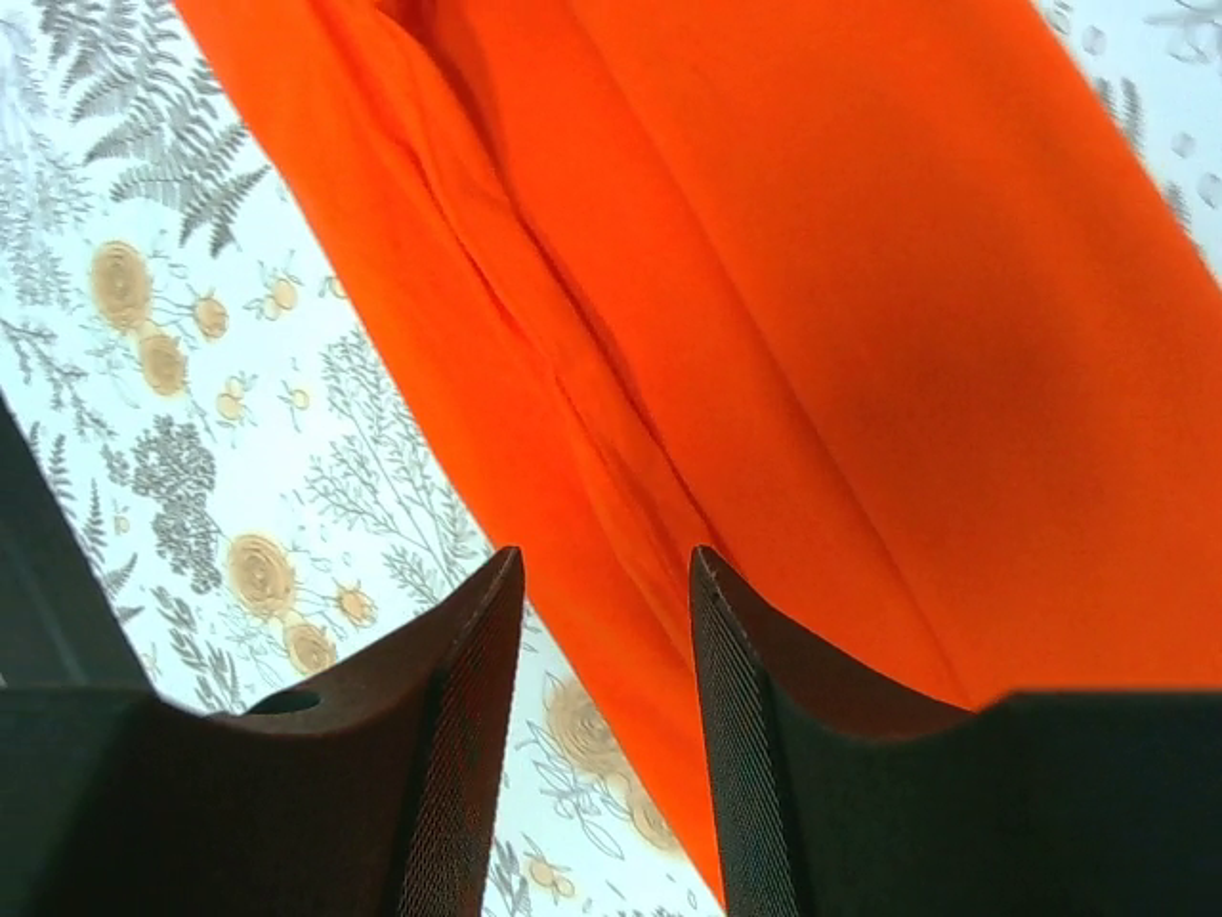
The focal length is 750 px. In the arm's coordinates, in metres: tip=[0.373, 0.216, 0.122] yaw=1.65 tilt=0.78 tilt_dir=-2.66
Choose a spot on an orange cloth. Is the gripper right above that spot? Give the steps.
Orange cloth: pixel (816, 291)
Going straight down, the gripper lands at: (722, 476)
Offset right in the picture ≈ 0.027 m
Offset up in the picture ≈ 0.058 m
Picture right, in the arm's axes = (cos(yaw), sin(yaw)) = (cos(1.65), sin(1.65)) = (-0.079, 0.997)
Picture up, in the arm's axes = (-sin(yaw), cos(yaw)) = (-0.997, -0.079)
Move = offset right × picture right + offset up × picture up = 0.027 × (-0.079, 0.997) + 0.058 × (-0.997, -0.079) = (-0.060, 0.022) m
Target = tip + move = (0.373, 0.216) + (-0.060, 0.022) = (0.313, 0.238) m
Length of the move = √((-0.060)² + 0.022²) = 0.064 m
Lined up (within 0.02 m)? 0.064 ≥ 0.02, so no
